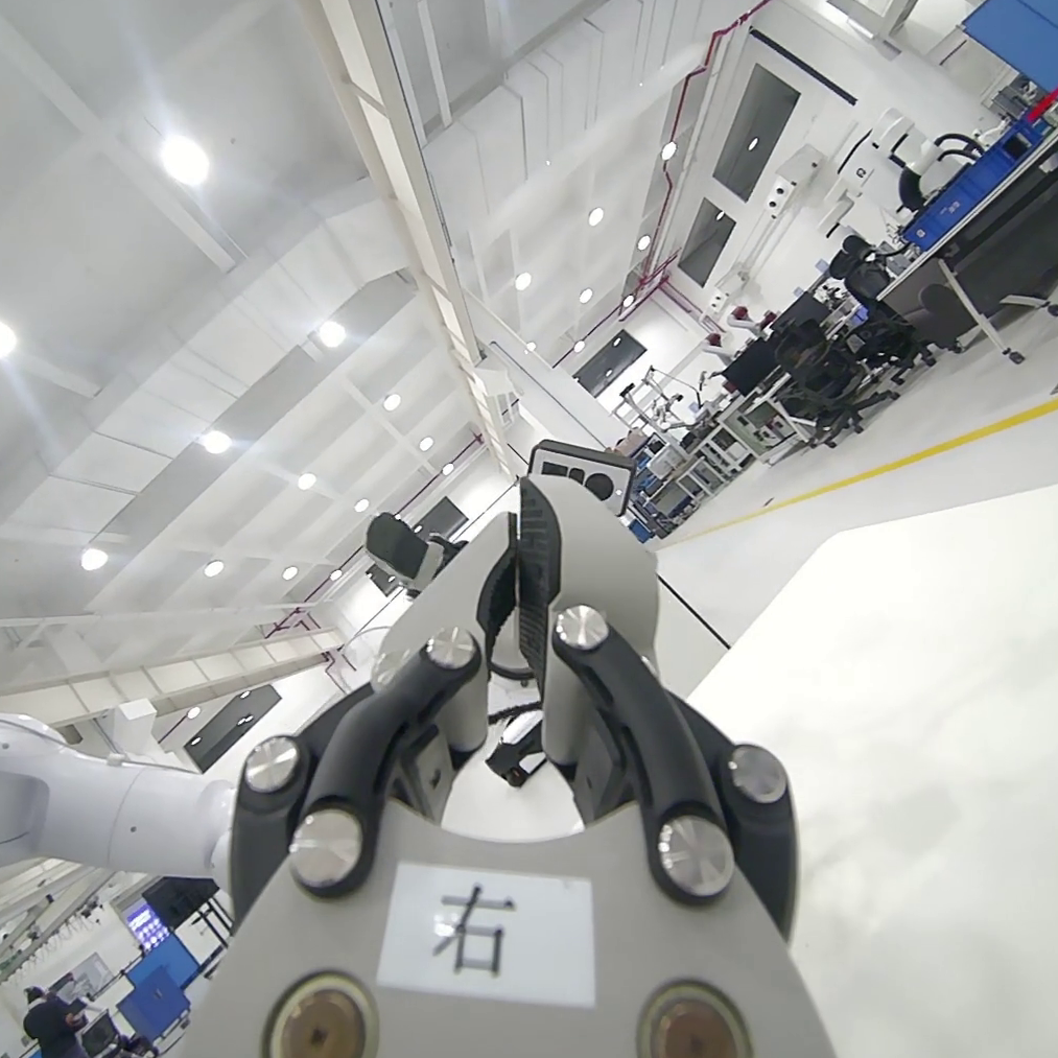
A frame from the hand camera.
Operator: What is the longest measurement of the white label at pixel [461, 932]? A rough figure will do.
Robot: It measures roughly 22 mm.
